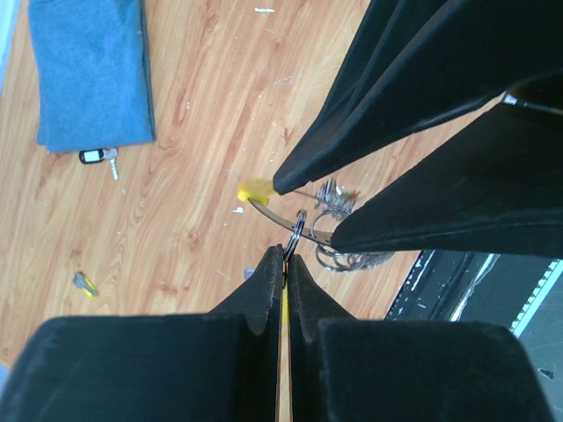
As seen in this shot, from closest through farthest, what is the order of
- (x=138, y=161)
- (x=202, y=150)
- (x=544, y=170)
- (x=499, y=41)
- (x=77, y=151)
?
(x=499, y=41) < (x=544, y=170) < (x=202, y=150) < (x=138, y=161) < (x=77, y=151)

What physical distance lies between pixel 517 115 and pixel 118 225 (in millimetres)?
538

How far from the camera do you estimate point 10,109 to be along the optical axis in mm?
571

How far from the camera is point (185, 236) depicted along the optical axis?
19.34 inches

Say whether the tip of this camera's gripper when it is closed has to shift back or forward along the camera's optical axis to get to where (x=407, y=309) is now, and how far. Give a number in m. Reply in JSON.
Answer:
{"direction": "forward", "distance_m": 0.258}

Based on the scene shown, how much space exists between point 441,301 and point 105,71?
1.774 ft

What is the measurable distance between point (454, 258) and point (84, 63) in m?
0.566

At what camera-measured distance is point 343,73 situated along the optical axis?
0.111 metres

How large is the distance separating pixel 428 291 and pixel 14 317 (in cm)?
70.3

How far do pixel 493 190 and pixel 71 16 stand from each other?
61.1cm

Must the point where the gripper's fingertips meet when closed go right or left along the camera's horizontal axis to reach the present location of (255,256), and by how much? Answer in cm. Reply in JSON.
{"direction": "left", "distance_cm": 4.1}

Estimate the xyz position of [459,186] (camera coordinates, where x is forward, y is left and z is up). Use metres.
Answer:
(0.099, -0.050, 0.008)

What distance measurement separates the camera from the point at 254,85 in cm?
43.8

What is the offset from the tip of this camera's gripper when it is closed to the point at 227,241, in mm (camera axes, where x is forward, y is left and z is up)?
(322, 81, -19)

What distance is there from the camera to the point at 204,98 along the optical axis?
461 mm

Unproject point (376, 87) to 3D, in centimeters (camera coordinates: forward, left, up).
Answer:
(7.2, -1.9, 2.7)

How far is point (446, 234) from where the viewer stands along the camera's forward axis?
94 millimetres

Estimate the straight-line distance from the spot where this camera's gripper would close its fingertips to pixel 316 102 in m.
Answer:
0.311

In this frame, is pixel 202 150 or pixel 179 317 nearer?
pixel 179 317

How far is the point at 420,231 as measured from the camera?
0.099 metres

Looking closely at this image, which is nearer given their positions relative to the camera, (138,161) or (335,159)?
(335,159)

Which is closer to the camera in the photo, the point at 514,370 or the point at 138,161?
the point at 514,370

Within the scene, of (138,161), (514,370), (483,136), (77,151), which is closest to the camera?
(514,370)

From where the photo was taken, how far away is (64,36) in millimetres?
500

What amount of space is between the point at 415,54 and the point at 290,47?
0.400 metres

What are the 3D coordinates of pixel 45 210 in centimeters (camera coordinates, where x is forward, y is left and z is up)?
(56.9, 40.5, 0.6)

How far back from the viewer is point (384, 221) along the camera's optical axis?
115 millimetres
